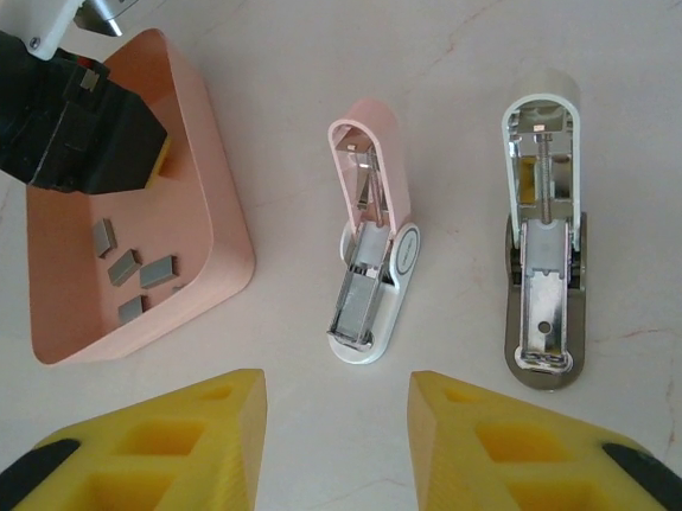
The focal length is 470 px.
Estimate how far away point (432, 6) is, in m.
0.25
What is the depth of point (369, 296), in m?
0.20
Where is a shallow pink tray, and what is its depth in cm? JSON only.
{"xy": [186, 217], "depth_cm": 28.3}
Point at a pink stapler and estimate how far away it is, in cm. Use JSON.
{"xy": [378, 249], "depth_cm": 20.0}
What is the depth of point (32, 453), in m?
0.06
